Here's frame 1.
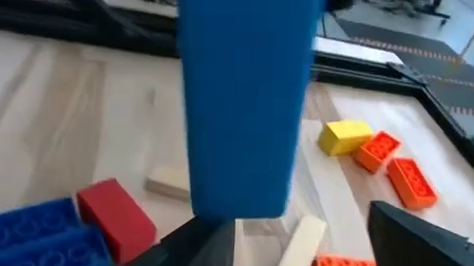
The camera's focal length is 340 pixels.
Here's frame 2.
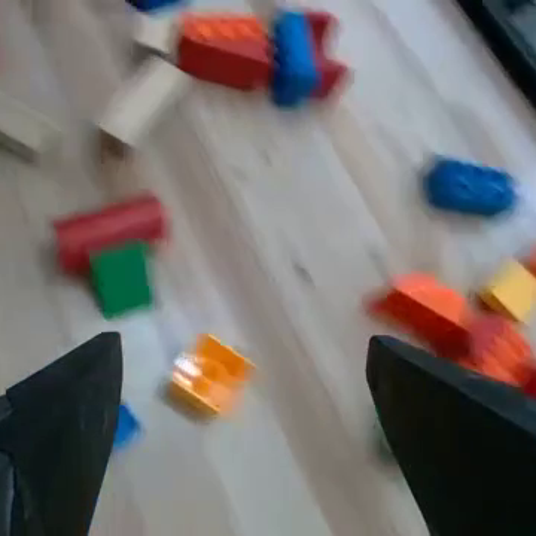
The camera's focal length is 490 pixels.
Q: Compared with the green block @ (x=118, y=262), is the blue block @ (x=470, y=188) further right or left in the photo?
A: Right.
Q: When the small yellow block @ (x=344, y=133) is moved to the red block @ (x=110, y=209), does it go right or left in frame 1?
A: Left.
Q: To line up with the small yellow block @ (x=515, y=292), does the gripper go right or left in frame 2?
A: Right.
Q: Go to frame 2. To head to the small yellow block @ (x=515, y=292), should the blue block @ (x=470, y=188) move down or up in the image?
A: Down.
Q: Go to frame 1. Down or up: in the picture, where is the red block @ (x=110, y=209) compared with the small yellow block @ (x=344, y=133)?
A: Down.
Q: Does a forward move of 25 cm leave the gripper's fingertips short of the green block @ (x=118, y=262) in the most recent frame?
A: No.
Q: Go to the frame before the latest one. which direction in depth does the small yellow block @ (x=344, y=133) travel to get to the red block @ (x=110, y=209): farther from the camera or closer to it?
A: Closer.
